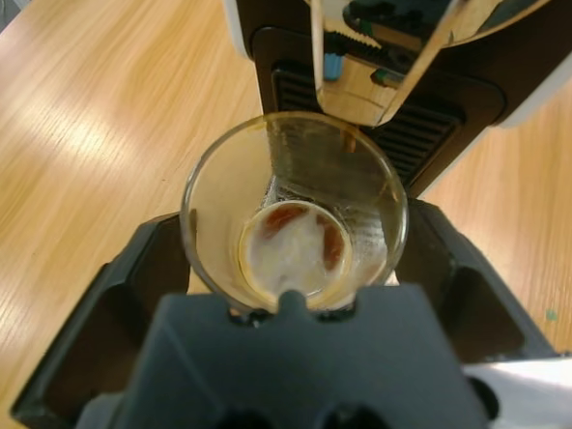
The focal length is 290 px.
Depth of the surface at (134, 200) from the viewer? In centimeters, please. 21.3 centimeters
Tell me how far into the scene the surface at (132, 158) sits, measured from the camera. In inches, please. 8.9 inches
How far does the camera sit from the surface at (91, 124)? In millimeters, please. 238 millimeters
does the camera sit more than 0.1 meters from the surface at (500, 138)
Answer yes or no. yes
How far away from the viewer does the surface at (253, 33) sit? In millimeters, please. 101 millimeters
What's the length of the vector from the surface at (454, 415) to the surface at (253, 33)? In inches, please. 4.5 inches
